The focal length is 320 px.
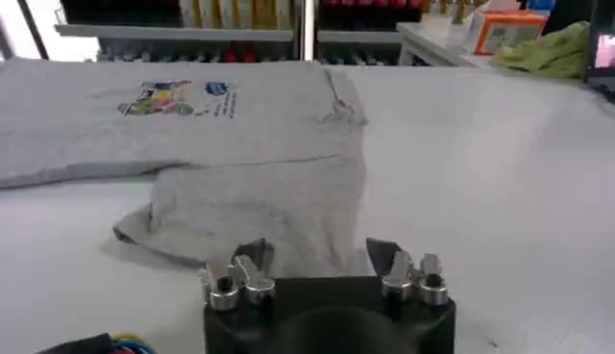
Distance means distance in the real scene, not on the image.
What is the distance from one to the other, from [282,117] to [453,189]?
0.713ft

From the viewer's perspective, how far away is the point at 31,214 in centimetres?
24.0

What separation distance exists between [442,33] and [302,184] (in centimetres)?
90.7

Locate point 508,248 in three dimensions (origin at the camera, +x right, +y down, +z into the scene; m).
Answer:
(0.155, 0.052, 0.248)

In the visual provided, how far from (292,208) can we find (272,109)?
0.659 ft

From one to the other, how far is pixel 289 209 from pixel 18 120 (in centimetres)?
33.1

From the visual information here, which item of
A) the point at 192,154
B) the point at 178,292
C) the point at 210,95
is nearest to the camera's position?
the point at 178,292

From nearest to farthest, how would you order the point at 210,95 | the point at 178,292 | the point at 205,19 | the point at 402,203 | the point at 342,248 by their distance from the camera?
the point at 178,292
the point at 342,248
the point at 402,203
the point at 210,95
the point at 205,19

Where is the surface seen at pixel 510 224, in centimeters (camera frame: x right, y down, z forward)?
(17.2, 3.6, 27.2)

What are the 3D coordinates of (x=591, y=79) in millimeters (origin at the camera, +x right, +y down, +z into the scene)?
(538, -198, 604)

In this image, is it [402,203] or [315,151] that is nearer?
[402,203]

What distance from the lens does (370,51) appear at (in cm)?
145.3

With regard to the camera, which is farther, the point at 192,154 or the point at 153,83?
the point at 153,83

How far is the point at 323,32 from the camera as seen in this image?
1317 mm

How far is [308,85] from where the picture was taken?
1.659 feet

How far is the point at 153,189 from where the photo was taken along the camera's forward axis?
273 mm

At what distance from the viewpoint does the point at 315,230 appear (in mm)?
241

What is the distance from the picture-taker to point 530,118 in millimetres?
467

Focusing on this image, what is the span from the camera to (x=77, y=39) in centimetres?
130.7

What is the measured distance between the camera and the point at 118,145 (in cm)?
32.3

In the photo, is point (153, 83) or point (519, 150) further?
point (153, 83)

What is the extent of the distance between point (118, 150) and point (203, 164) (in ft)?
0.288

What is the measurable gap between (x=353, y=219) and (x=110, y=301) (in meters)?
0.176
